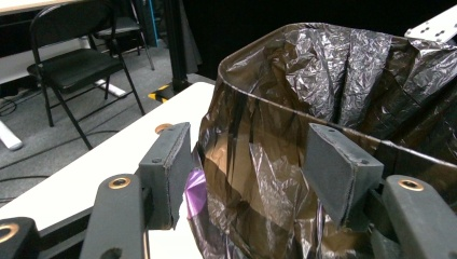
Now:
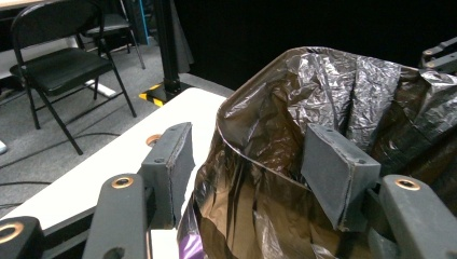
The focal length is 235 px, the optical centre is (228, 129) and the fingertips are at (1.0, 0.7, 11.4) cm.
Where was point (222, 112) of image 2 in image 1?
[224, 66]
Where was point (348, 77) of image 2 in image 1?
[343, 48]
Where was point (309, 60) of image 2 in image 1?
[307, 35]
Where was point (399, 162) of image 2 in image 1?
[390, 126]
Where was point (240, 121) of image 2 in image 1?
[241, 77]
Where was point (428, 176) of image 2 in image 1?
[417, 138]
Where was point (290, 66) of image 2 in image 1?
[288, 38]
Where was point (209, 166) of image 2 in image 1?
[213, 111]
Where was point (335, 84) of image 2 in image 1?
[331, 56]
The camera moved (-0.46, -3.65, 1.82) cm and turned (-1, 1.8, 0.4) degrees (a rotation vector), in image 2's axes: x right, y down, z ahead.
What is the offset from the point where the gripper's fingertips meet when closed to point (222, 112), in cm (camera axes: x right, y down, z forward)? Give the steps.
In image 1: (224, 66)
Lens distortion: small
Corrected for the turn = (224, 66) rotated by (1, -1.8, -0.4) degrees = (216, 62)
Parallax in y = 62 − 112 = -50 px
Pixels from centre = 62 − 129 = -67 px
Depth = (focal length × move down − pixels from centre × move ahead) ÷ parallax = (235 × (-3.65) − (-67) × 1.82) ÷ (-50) = (-857.75 − (-121.94)) ÷ (-50) = -735.81 ÷ (-50) = 14.7 cm
Right of the camera = (x − centre x) × depth ÷ focal length = (222 − 228) × 14.7 ÷ 235 = -0.4 cm
Down from the camera = (y − centre y) × depth ÷ focal length = (112 − 129) × 14.7 ÷ 235 = -1.1 cm
Offset = (right, down, depth) − fingertips = (-0.4, -1.1, 14.7) − (1.0, 0.7, 11.4) = (-1.4, -1.8, 3.3) cm
Is that point where the fingertips would close? no
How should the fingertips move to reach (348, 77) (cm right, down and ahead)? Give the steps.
In image 1: (343, 48)
Lens distortion: small
Corrected for the turn = (343, 48) rotated by (1, -1.8, -0.4) degrees = (334, 44)
Parallax in y = 44 − 77 = -33 px
Pixels from centre = 44 − 129 = -85 px
Depth = (focal length × move down − pixels from centre × move ahead) ÷ parallax = (235 × (-3.65) − (-85) × 1.82) ÷ (-33) = (-857.75 − (-154.7)) ÷ (-33) = -703.05 ÷ (-33) = 21.3 cm
Right of the camera ≈ 11.0 cm
Down from the camera ≈ -4.8 cm
Offset = (right, down, depth) − fingertips = (11.0, -4.8, 21.3) − (1.0, 0.7, 11.4) = (10.0, -5.5, 9.9) cm
Is that point where the fingertips would close? no
